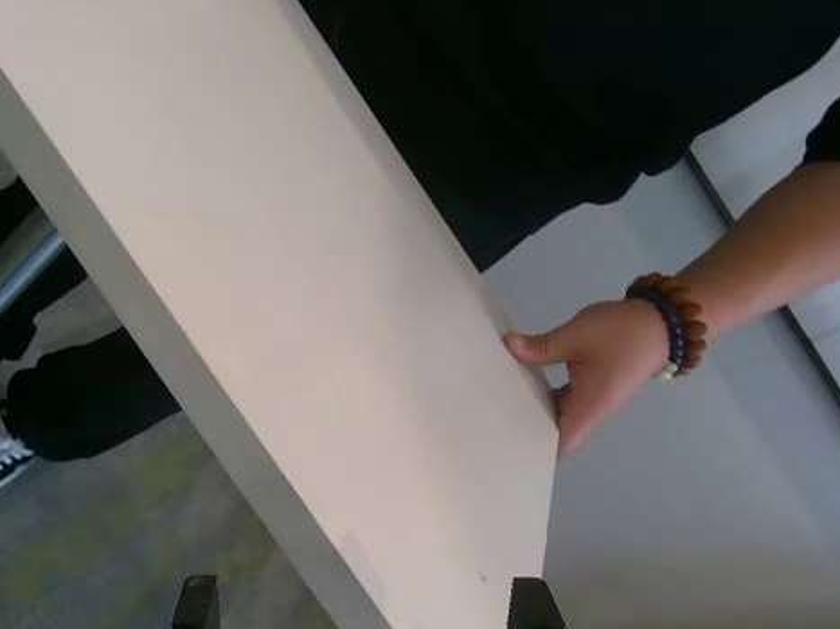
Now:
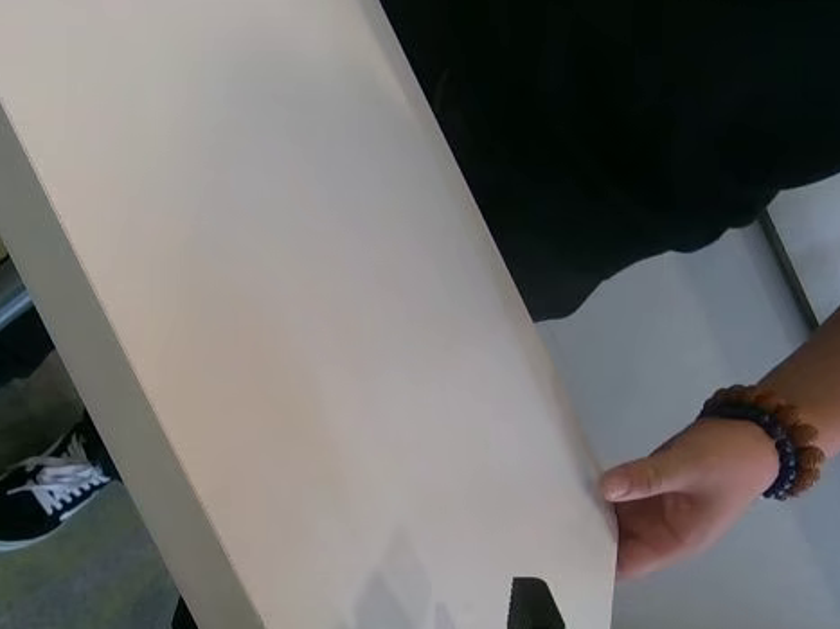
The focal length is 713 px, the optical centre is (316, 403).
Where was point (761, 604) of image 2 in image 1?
[741, 517]
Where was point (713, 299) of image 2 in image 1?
[653, 235]
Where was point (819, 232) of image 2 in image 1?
[739, 159]
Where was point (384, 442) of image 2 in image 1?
[319, 317]
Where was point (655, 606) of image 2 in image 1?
[643, 534]
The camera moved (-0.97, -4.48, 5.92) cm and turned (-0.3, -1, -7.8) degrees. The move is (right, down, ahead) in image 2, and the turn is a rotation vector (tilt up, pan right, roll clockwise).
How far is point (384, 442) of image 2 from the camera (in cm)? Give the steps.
Same point in image 1: (319, 317)
Lens distortion: small
With the camera's turn undone = (319, 317) rotated by (0.3, 1, 7.8) degrees = (343, 315)
Parallax in y = 315 - 442 = -127 px
Pixels from centre = 315 - 403 = -88 px
Depth = (focal length · move down - pixels from centre · move ahead) / parallax = (713 · (-4.48) - (-88) · 5.92) / (-127) = (-3194.24 - (-520.96)) / (-127) = -2673.28 / (-127) = 21.0 cm
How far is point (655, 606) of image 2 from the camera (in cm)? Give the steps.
Same point in image 1: (643, 534)
Lens distortion: small
With the camera's turn undone = (643, 534) rotated by (0.3, 1, 7.8) degrees = (637, 575)
Parallax in y = 575 - 606 = -31 px
Pixels from centre = 575 - 403 = 172 px
Depth = (focal length · move down - pixels from centre · move ahead) / parallax = (713 · (-4.48) - 172 · 5.92) / (-31) = (-3194.24 - 1018.24) / (-31) = -4212.48 / (-31) = 135.9 cm
